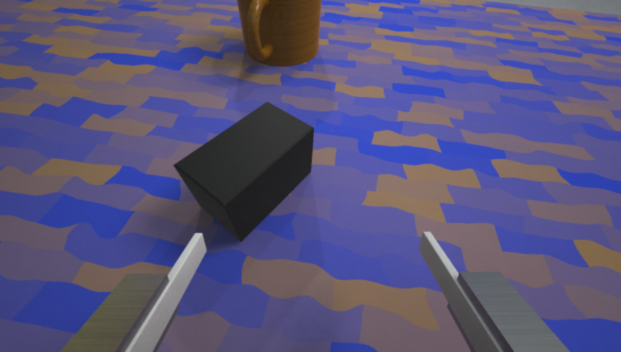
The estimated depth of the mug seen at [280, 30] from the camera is 24.2 cm.
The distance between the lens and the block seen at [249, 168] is 12.7 cm.
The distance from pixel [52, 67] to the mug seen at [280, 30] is 24.2 cm.
